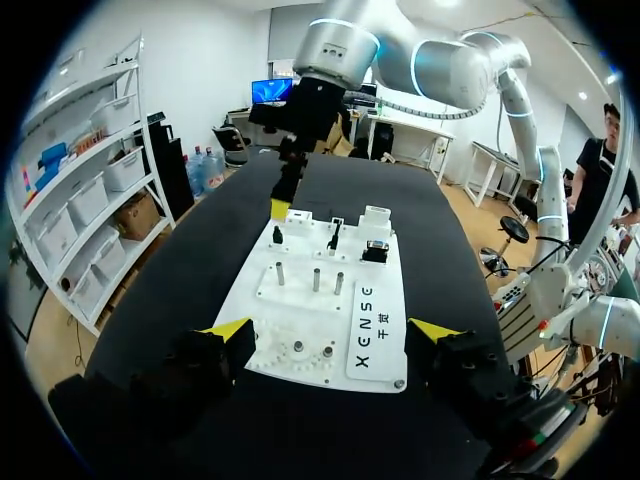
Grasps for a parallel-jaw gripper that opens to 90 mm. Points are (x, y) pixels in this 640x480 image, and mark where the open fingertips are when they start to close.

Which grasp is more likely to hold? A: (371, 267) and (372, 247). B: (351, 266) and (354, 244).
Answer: A

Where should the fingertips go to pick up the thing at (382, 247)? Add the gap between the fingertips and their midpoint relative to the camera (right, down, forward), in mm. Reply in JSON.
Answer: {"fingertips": [[356, 255], [390, 261]], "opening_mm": 58, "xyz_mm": [72, 22, 341]}

